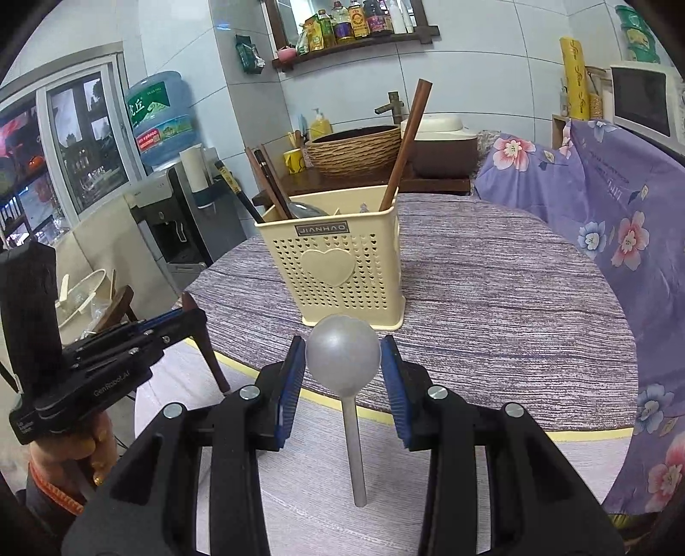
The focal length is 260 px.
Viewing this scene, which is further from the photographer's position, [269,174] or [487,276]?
[487,276]

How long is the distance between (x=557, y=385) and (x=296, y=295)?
1.043 feet

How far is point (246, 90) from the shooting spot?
0.842 metres

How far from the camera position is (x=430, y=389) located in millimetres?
80

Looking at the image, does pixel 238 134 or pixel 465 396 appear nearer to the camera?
pixel 465 396

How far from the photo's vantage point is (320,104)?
107.5 cm

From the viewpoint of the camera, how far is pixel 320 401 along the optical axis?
25.3 centimetres

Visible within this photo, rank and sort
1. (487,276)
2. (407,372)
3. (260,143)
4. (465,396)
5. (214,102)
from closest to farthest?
(407,372)
(465,396)
(487,276)
(214,102)
(260,143)

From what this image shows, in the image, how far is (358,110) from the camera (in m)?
1.048

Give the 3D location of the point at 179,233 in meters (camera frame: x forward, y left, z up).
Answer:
(0.931, 0.680, 0.177)

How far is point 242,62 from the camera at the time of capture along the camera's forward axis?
0.761m

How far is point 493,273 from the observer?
343 mm

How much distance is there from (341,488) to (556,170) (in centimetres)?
89.2

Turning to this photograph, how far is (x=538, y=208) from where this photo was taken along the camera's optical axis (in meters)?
0.585

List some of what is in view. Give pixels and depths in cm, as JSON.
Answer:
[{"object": "grey metal spoon", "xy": [343, 355], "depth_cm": 11.7}]

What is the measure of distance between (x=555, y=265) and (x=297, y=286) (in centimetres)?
38.7

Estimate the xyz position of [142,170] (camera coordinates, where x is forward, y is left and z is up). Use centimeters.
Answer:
(90.7, 95.3, 50.2)

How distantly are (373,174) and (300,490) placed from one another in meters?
0.871
